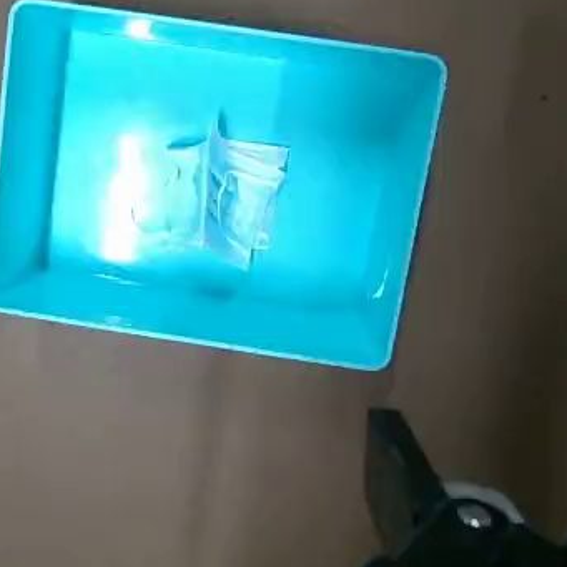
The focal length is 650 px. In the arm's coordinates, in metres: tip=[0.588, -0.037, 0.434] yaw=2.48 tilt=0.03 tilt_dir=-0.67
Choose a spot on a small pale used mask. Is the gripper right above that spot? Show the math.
Small pale used mask: at (218, 192)
Spot straight below the gripper: (229, 204)
Error right in the picture ≈ -0.009 m
Error up in the picture ≈ 0.012 m
Picture right, in the arm's axes = (cos(yaw), sin(yaw)) = (cos(2.48), sin(2.48)) = (-0.789, 0.614)
Picture up, in the arm's axes = (-sin(yaw), cos(yaw)) = (-0.614, -0.789)
Move = error right × picture right + error up × picture up = -0.009 × (-0.789, 0.614) + 0.012 × (-0.614, -0.789) = (0.000, -0.015) m
Target = tip + move = (0.588, -0.037) + (0.000, -0.015) = (0.588, -0.052) m
Length of the move = √(0.000² + (-0.015)²) = 0.015 m
Lined up (within 0.02 m)? 0.015 < 0.02, so yes
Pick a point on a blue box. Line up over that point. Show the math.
Blue box: at (197, 325)
Spot straight below the gripper: (229, 204)
Error right in the picture ≈ -0.026 m
Error up in the picture ≈ -0.091 m
Picture right, in the arm's axes = (cos(yaw), sin(yaw)) = (cos(2.48), sin(2.48)) = (-0.789, 0.614)
Picture up, in the arm's axes = (-sin(yaw), cos(yaw)) = (-0.614, -0.789)
Move = error right × picture right + error up × picture up = -0.026 × (-0.789, 0.614) + (-0.091) × (-0.614, -0.789) = (0.076, 0.056) m
Target = tip + move = (0.588, -0.037) + (0.076, 0.056) = (0.664, 0.019) m
Length of the move = √(0.076² + 0.056²) = 0.094 m
Lined up already (within 0.02 m)? 0.094 ≥ 0.02, so no
